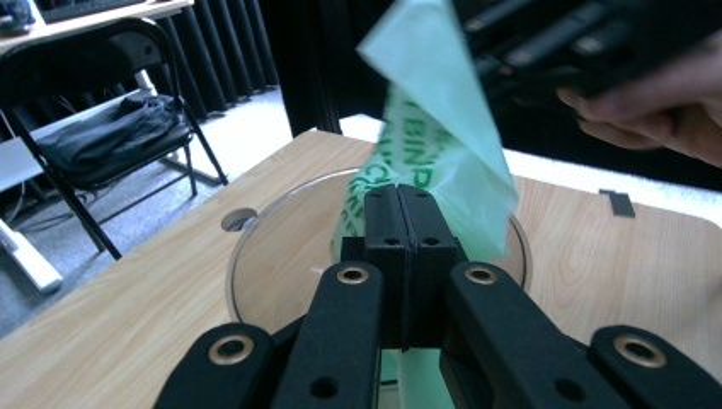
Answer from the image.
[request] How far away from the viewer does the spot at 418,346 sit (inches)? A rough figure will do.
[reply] Somewhere near 3 in.
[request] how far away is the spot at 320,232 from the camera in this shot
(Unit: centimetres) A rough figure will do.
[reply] Maybe 28 cm.
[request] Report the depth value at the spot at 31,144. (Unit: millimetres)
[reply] Roughly 942 mm from the viewpoint.
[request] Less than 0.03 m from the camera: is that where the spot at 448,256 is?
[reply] no
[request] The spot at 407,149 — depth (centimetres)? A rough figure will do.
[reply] It's roughly 14 cm from the lens.
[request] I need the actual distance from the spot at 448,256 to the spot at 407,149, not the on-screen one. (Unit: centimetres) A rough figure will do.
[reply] 7 cm
